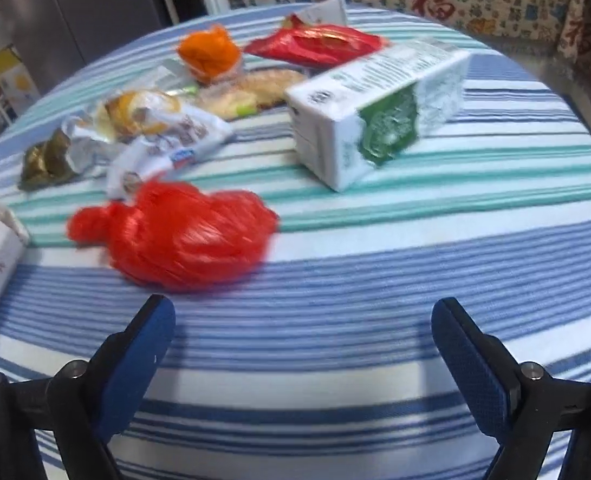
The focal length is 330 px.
lens-to-spot at (x=540, y=215) distance: 14cm
crumpled red plastic bag pixel: (x=179, y=239)
